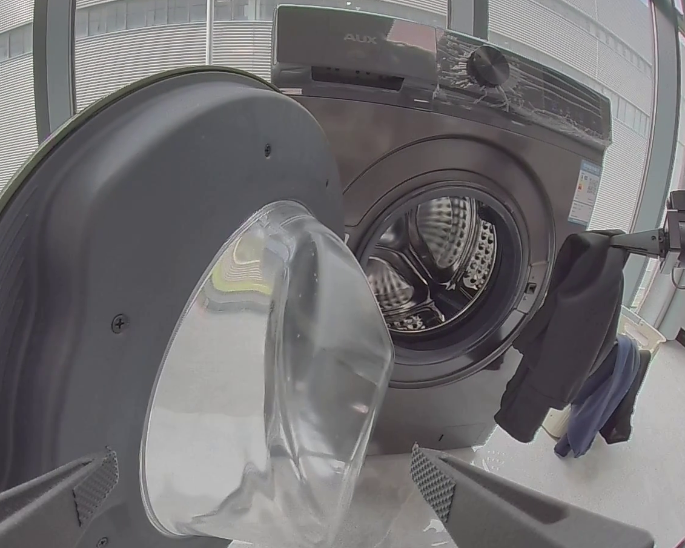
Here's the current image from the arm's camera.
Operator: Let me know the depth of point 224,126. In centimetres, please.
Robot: roughly 13 centimetres
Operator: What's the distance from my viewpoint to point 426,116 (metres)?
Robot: roughly 0.42 metres
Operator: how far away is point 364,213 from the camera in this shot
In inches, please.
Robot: roughly 19 inches
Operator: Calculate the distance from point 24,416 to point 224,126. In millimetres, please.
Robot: roughly 148 millimetres
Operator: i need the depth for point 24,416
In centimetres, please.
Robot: roughly 7 centimetres
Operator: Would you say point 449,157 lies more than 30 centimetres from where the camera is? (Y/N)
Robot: Y
